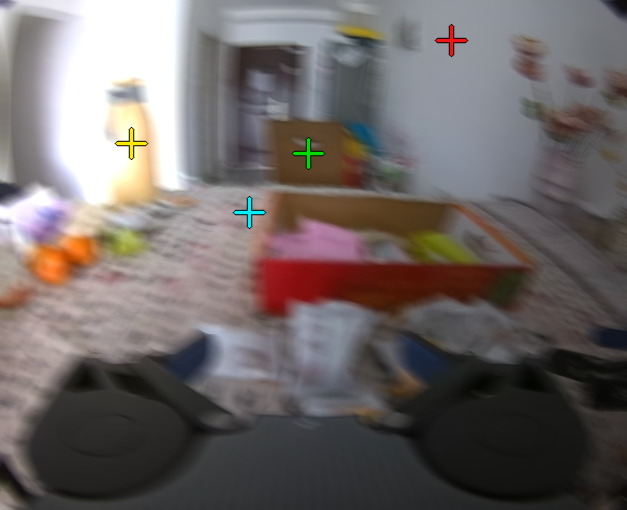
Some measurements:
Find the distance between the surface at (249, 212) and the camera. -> 57.0 cm.
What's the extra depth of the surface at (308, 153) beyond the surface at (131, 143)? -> 70.2 cm.
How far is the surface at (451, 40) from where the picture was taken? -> 120.6 cm.
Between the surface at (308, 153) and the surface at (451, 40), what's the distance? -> 119.3 cm.
